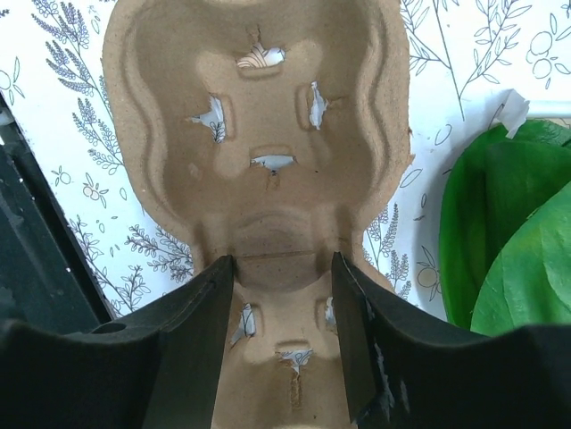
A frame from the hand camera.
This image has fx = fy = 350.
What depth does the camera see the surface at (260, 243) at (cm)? ~13.7 cm
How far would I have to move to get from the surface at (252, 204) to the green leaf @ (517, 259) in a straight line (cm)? ~9.9 cm
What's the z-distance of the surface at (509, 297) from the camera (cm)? ~12.9 cm
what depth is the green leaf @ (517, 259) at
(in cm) ~12.2 cm
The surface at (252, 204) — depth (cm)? ~14.0 cm
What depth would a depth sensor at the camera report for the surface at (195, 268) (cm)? ~14.2 cm
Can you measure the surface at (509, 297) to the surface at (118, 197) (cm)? ~18.3 cm
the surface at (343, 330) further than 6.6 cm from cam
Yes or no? yes
